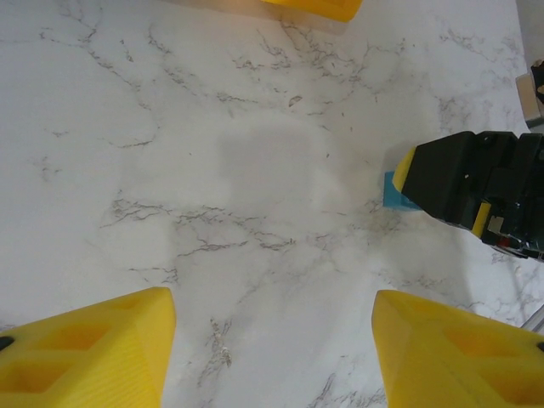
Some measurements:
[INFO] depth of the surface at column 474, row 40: 39.4 cm
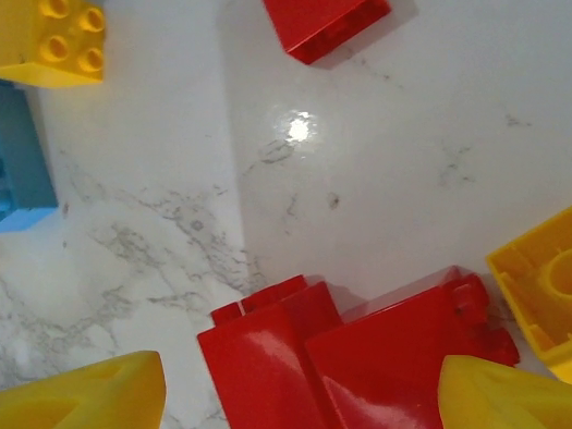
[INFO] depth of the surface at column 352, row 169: 13.5 cm
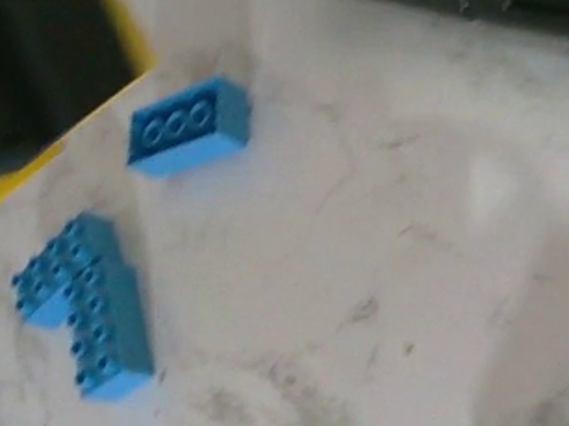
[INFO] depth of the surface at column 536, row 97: 27.0 cm
